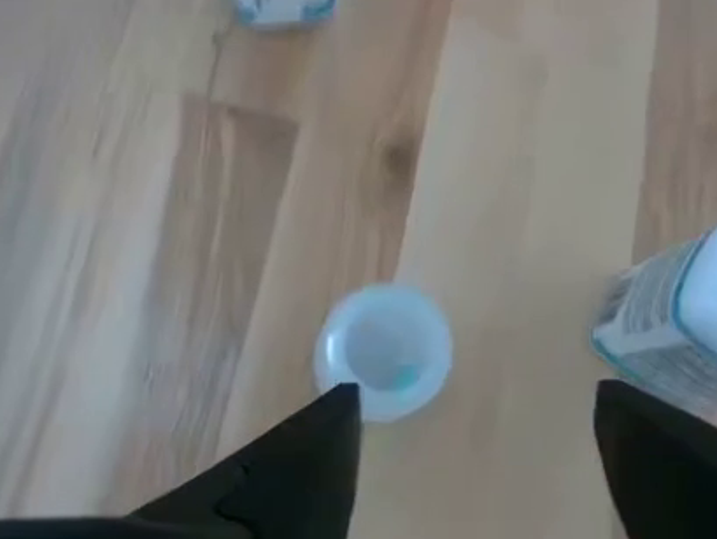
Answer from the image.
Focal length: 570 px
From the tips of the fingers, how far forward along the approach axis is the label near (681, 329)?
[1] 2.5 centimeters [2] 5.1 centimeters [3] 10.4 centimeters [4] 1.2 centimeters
2
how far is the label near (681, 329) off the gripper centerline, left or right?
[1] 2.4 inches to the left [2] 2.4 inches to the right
2
